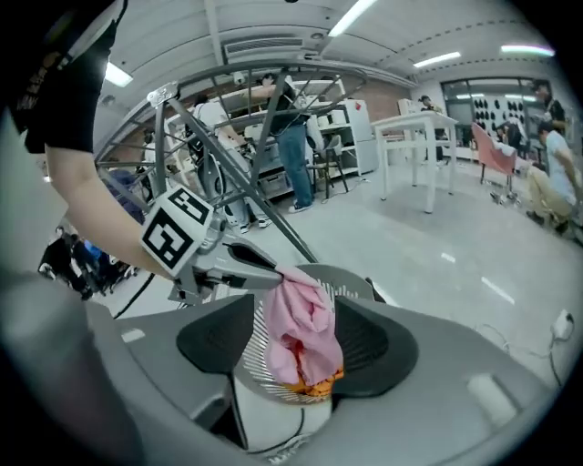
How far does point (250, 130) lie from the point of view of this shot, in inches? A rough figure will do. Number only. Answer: 66
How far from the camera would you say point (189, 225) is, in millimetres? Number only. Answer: 122
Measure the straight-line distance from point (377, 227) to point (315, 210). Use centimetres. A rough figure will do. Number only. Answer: 75
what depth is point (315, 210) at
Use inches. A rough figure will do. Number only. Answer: 61
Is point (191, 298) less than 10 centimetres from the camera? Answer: No
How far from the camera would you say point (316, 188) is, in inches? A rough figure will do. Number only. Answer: 88
